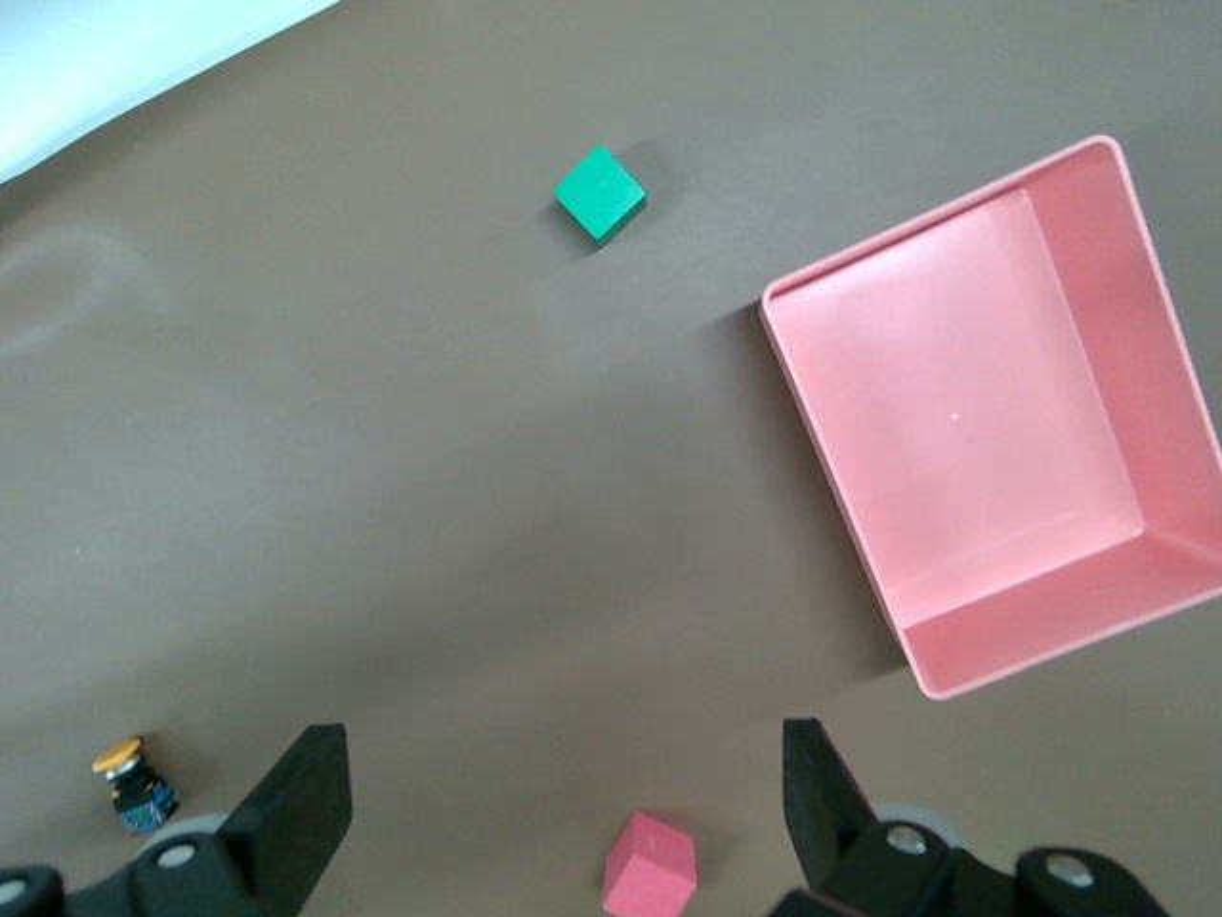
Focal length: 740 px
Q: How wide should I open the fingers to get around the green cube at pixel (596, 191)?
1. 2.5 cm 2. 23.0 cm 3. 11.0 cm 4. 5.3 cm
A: 4
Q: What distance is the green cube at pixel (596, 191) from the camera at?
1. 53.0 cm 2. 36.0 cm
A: 1
